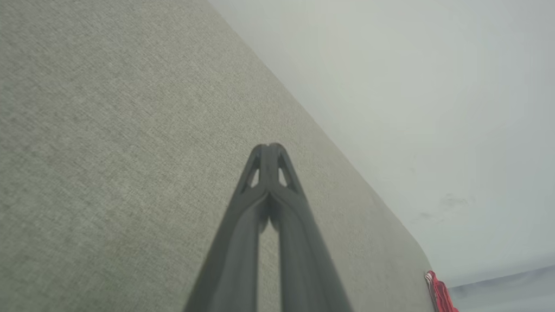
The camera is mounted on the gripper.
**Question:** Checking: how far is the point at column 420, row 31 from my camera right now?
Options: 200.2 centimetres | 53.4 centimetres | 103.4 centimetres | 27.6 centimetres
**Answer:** 53.4 centimetres

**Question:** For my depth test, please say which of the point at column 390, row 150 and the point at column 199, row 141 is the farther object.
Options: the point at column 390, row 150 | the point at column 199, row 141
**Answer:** the point at column 390, row 150

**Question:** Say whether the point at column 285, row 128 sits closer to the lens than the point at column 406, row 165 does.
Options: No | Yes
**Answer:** Yes

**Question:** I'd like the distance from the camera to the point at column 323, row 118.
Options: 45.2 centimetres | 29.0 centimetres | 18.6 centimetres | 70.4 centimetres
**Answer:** 70.4 centimetres

